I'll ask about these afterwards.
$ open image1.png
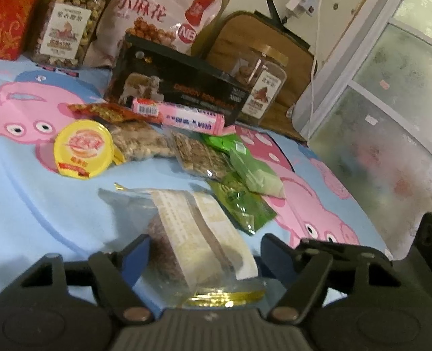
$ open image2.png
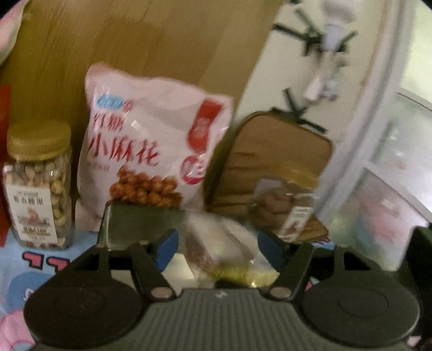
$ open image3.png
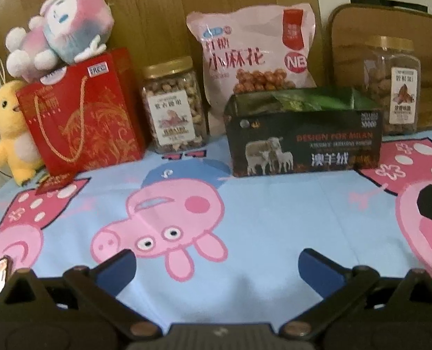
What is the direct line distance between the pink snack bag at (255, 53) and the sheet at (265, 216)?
28.6 centimetres
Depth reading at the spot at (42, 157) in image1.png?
16.8 centimetres
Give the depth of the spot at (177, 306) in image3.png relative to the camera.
19.0 centimetres
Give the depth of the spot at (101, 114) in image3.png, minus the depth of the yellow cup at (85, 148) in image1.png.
22.1 centimetres
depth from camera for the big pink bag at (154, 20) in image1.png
38.2 centimetres
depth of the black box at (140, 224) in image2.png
20.6 centimetres
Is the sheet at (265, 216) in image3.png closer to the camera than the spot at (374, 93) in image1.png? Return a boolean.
true
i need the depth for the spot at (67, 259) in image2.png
19.0 centimetres
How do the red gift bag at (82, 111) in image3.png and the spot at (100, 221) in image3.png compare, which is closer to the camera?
the spot at (100, 221) in image3.png
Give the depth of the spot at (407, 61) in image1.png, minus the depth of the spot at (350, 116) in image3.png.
24.7 centimetres
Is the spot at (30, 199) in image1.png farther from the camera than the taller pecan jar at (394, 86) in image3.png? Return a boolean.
false
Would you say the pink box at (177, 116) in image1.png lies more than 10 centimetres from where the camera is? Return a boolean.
true
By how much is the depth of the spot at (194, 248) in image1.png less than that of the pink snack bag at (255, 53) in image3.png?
26.5 centimetres
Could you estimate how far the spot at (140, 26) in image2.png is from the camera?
19.4 centimetres
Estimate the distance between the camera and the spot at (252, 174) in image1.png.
28.0 centimetres
